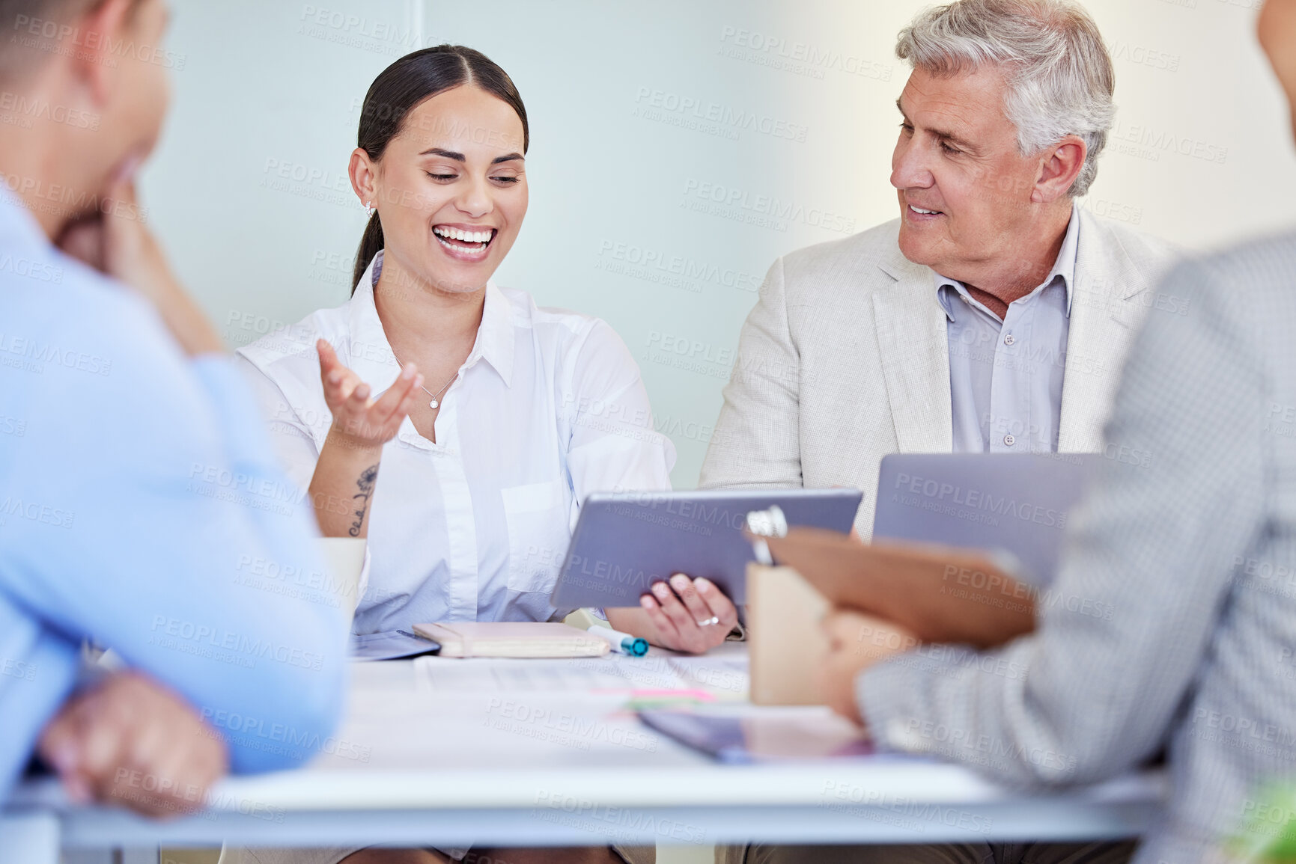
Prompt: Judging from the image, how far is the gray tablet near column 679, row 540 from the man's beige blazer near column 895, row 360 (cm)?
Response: 49.6

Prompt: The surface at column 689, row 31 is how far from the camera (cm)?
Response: 251.7

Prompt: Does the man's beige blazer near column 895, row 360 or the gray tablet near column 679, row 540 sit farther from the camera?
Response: man's beige blazer

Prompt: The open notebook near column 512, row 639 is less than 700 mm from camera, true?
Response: No.

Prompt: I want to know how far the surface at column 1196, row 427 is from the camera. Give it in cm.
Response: 96.0

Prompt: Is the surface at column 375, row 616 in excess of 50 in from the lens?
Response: Yes.

